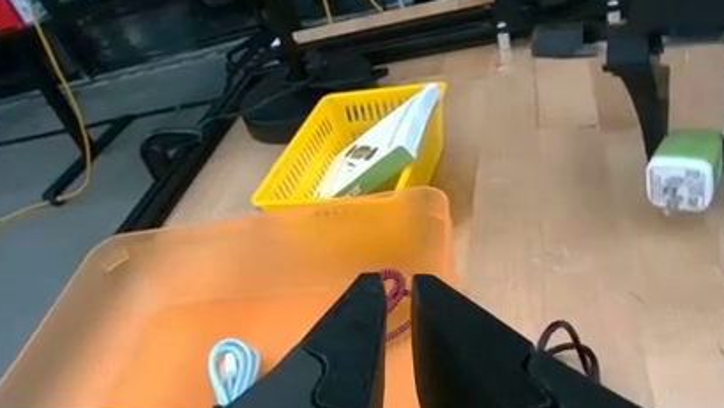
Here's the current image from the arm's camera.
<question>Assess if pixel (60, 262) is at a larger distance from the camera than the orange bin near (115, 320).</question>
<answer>yes</answer>
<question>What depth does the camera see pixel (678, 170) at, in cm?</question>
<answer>That's 33.2 cm.</answer>
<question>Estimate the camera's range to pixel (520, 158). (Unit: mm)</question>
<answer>That's 453 mm.</answer>
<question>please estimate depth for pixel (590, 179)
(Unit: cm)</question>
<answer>Approximately 40.9 cm.</answer>
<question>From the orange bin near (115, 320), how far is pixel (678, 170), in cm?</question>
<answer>Around 37.6 cm, point to point.</answer>
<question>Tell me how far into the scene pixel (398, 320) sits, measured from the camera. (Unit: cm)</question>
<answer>Close to 35.0 cm.</answer>
